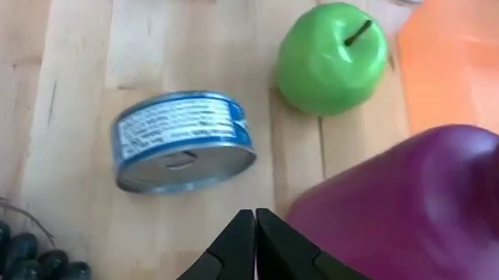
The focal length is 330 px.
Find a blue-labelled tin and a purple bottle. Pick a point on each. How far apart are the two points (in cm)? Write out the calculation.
Blue-labelled tin: pixel (181, 141), depth ≈ 16.1 cm
Purple bottle: pixel (412, 214), depth ≈ 12.3 cm
Gap in the image plane ≈ 9.8 cm
Depth gap = 16.1 − 12.3 = 3.8 cm
Distance = √(gap in the image plane² + depth gap²) = √(9.8² + 3.8²) = 10.5 cm
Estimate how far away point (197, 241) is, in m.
0.23
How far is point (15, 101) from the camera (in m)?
0.23
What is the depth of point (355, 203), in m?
0.16
